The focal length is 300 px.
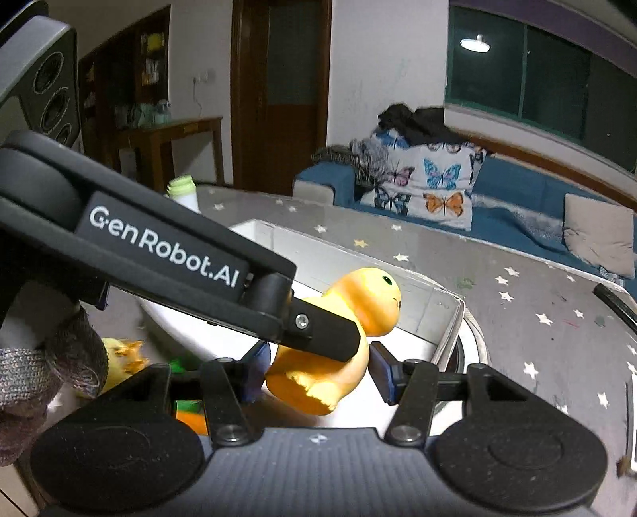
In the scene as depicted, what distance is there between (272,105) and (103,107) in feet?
9.072

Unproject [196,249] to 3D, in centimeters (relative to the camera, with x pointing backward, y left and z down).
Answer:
(-6.6, 2.9, -0.6)

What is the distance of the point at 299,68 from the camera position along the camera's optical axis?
1937 mm

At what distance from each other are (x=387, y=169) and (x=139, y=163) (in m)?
3.425

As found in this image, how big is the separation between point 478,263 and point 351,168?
3.745 feet

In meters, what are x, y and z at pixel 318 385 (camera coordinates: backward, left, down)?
(-0.117, 0.000, 0.046)

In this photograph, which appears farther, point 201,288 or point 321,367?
point 321,367

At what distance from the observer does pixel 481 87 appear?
1802 millimetres

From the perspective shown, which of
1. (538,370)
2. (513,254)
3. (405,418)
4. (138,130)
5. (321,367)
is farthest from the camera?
(138,130)

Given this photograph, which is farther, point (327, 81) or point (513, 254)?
point (327, 81)

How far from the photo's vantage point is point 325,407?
4.54 inches

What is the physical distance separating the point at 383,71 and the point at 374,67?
6.7 cm

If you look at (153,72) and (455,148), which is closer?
(455,148)

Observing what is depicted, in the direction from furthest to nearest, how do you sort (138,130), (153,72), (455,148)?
(153,72) → (138,130) → (455,148)

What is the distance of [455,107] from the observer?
6.048ft

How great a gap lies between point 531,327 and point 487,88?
2.454 metres

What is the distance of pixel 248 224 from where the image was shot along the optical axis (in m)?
0.372

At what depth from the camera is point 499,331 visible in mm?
315

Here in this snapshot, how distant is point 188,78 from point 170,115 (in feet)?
1.368

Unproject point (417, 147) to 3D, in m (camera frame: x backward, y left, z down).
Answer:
(-1.436, -0.540, -0.695)

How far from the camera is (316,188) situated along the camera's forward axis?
128.2 cm

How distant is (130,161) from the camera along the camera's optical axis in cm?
333.5

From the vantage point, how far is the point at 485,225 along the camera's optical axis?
1440mm
